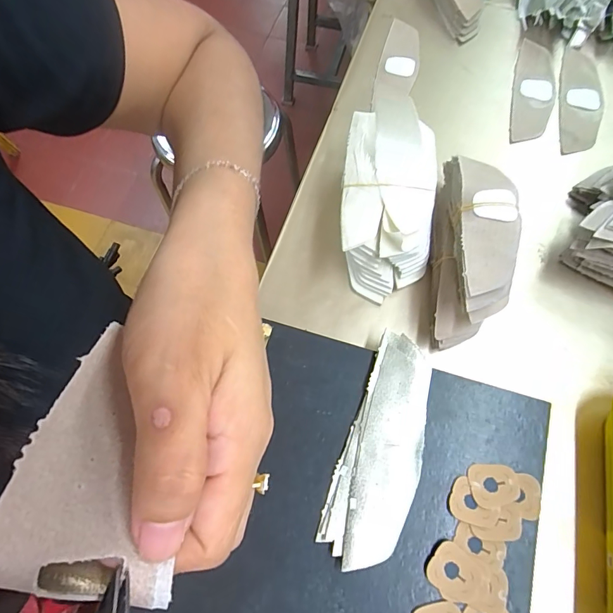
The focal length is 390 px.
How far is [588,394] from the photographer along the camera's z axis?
37.7cm

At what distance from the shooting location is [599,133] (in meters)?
0.476

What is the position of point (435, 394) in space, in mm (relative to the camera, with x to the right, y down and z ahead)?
(119, 81, 363)

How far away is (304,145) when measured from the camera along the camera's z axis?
1.555 m

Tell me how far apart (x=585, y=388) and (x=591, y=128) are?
325 millimetres

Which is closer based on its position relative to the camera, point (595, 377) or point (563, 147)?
point (595, 377)

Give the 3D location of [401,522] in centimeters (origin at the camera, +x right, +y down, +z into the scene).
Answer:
(7.7, 17.4, 31.7)

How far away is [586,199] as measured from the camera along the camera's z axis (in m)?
0.438

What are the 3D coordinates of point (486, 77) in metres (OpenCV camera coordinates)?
(0.241, -0.308, 0.527)

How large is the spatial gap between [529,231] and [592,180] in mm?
90

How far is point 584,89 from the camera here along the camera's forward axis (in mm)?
502

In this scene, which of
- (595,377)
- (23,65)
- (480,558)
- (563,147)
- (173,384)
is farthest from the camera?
(563,147)

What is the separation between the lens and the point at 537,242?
434 mm

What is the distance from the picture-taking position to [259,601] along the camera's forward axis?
0.309 m

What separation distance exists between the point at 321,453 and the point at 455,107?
46.2 cm

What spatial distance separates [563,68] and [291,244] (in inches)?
17.12

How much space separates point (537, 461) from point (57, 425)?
36.1cm

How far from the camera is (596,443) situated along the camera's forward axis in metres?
0.360

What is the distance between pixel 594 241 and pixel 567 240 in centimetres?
7.3

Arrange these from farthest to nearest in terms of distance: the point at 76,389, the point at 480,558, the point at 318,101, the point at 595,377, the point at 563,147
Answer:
the point at 318,101
the point at 563,147
the point at 595,377
the point at 480,558
the point at 76,389

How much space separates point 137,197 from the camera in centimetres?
141.9

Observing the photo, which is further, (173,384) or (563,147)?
(563,147)

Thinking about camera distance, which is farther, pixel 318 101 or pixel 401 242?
pixel 318 101
